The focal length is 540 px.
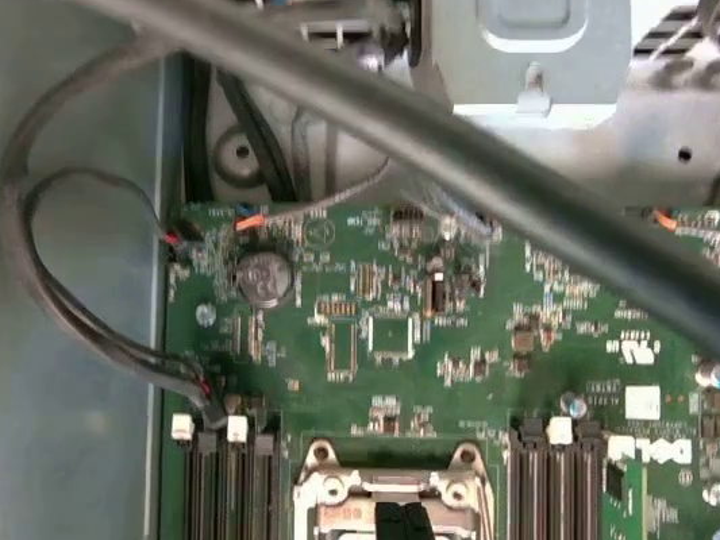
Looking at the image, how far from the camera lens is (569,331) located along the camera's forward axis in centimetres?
20.8

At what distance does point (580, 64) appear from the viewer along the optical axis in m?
0.129

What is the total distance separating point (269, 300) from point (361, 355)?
0.041 meters

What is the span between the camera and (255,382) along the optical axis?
207 mm

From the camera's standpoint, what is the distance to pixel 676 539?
0.204m

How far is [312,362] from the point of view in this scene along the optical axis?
0.679ft

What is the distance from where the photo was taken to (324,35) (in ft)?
0.665

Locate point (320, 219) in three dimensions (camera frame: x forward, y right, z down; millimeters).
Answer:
(210, -16, -20)

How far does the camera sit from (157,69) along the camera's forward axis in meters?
0.204

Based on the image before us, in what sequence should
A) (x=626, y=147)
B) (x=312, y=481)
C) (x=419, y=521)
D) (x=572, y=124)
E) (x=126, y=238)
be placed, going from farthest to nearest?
(x=626, y=147) → (x=312, y=481) → (x=126, y=238) → (x=572, y=124) → (x=419, y=521)

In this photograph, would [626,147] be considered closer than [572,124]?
No

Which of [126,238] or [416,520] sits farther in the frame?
[126,238]

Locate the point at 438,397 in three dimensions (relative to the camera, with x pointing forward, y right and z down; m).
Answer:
(0.206, 0.030, 0.049)

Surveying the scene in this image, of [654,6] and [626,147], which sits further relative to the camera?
[626,147]

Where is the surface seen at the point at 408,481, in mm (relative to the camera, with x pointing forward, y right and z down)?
(199, 18, 79)

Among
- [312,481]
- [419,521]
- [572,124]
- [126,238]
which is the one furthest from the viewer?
[312,481]

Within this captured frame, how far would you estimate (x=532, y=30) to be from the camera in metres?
0.129

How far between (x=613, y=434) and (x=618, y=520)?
0.032m

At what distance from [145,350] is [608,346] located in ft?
0.547

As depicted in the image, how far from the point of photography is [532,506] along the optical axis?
0.201 metres

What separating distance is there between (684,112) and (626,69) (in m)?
0.123

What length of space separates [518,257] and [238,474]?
13.6 cm

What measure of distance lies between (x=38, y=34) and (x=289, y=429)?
15.3cm
